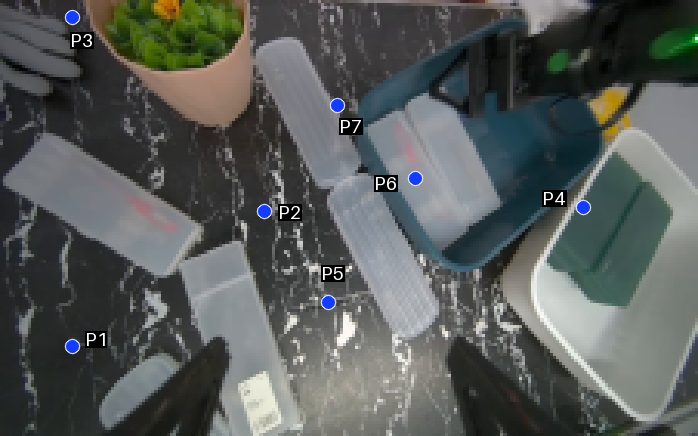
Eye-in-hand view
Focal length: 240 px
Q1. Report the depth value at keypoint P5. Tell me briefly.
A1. The camera is 327 mm from keypoint P5.

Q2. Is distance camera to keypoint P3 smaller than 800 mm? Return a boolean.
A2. True

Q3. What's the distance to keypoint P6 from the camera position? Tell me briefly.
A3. Keypoint P6 sits about 345 mm away.

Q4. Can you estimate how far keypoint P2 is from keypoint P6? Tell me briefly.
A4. approx 213 mm

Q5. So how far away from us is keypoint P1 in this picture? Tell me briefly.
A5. Looks like 268 mm.

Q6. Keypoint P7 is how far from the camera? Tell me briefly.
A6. Close to 374 mm.

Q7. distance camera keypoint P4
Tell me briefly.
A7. Keypoint P4 sits about 352 mm away.

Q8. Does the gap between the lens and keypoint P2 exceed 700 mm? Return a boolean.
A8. False

